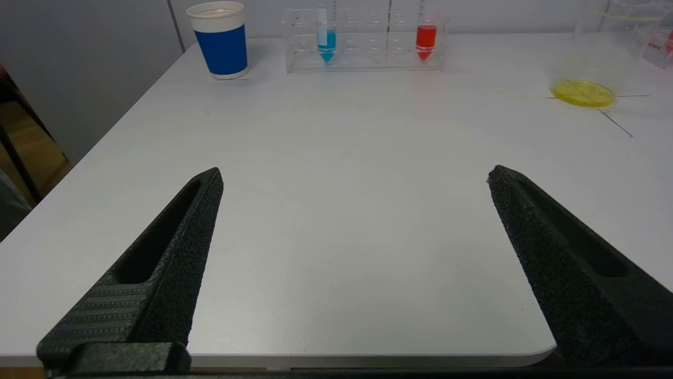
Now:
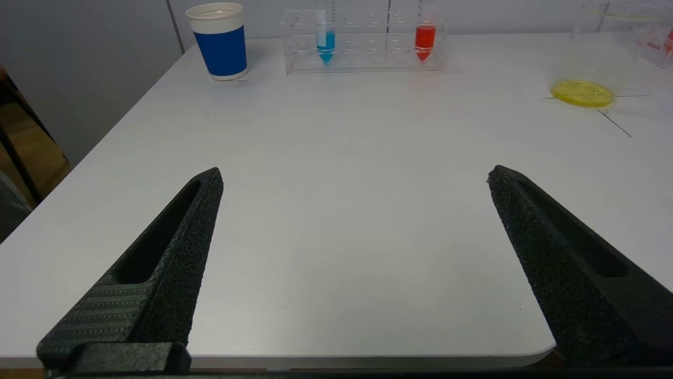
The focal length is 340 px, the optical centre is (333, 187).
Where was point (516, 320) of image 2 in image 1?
[517, 319]
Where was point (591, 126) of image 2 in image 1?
[591, 126]
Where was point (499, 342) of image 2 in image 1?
[500, 342]
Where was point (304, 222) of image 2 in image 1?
[304, 222]
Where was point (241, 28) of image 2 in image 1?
[241, 27]
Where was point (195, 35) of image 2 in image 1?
[196, 33]
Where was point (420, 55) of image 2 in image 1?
[421, 54]
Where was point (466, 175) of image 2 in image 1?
[467, 175]
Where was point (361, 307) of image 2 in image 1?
[362, 306]
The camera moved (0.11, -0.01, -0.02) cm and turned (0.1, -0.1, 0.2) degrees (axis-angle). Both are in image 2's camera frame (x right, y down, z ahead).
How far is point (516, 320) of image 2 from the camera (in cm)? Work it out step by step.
In image 1: (517, 319)
Lens distortion: small
With the camera's turn undone = (517, 319) rotated by (-0.1, 0.1, -0.2) degrees = (518, 319)
Shift in x = 518 − 516 = 2 px, too small to triangulate
Estimated depth ≈ 22.7 cm
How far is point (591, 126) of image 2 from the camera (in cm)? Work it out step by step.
In image 1: (591, 126)
Lens distortion: small
With the camera's turn undone = (591, 126) rotated by (-0.1, 0.1, -0.2) degrees = (592, 126)
Shift in x = 592 − 591 = 1 px, too small to triangulate
Estimated depth ≈ 39.7 cm
